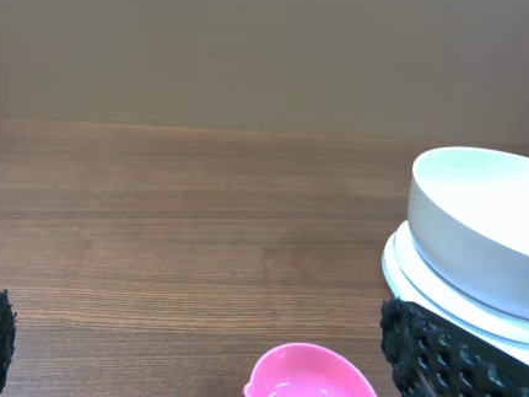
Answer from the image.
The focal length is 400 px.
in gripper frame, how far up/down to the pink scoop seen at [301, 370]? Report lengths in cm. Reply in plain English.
The up/down offset of the pink scoop seen at [301, 370] from the tool axis, in the gripper's own frame, is 15 centimetres down.
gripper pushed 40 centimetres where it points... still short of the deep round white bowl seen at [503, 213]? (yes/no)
no
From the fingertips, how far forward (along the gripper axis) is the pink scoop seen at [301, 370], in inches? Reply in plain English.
The forward distance from the fingertips along the approach axis to the pink scoop seen at [301, 370] is 4 inches.
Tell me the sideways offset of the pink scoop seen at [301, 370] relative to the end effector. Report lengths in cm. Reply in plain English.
Centering the tool tip on the pink scoop seen at [301, 370] calls for a sideways translation of 6 centimetres right.
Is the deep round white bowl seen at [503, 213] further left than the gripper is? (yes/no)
no
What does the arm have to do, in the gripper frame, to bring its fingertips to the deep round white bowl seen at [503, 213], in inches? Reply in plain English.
In the end effector's frame, the offset from the fingertips to the deep round white bowl seen at [503, 213] is 10 inches right, 4 inches down and 9 inches forward.
